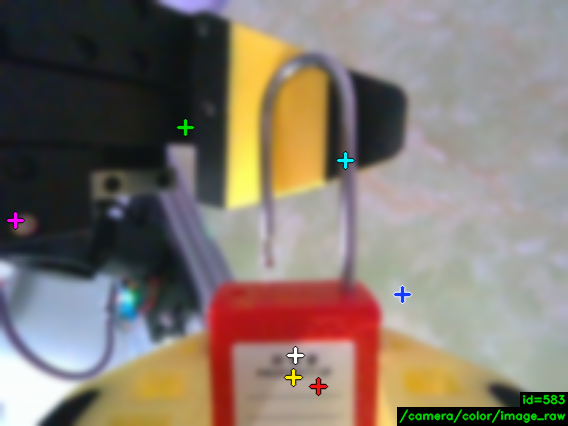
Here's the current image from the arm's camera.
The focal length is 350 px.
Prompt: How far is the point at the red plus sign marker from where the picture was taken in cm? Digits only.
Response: 7.5

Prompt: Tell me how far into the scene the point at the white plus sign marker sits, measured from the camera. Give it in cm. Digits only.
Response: 7.5

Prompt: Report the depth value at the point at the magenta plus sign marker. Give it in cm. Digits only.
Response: 8.3

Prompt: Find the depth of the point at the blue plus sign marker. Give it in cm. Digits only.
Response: 22.5

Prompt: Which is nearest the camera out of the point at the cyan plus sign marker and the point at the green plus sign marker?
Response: point at the cyan plus sign marker

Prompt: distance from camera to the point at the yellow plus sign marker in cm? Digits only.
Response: 7.5

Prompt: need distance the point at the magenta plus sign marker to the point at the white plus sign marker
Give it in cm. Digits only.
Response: 7.4

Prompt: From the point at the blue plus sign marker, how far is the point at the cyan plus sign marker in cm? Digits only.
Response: 17.1

